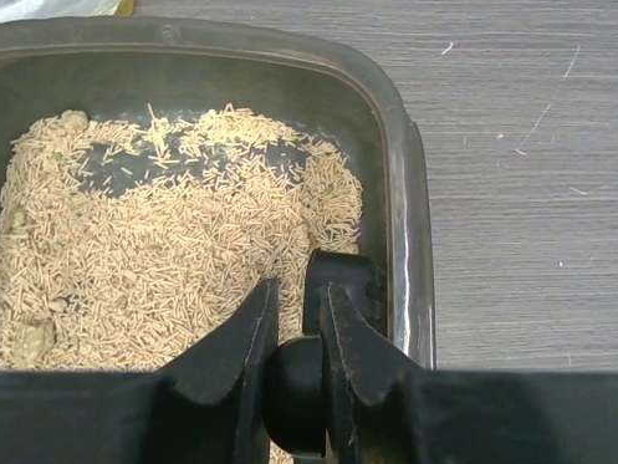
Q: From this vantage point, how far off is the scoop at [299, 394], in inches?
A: 3.9 inches
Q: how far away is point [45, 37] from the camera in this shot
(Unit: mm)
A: 209 millimeters
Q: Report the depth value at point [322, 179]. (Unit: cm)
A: 32.0 centimeters
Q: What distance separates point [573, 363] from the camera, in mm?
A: 319 millimeters
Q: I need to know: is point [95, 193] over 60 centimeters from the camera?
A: no
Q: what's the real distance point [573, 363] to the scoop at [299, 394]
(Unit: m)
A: 0.287 meters
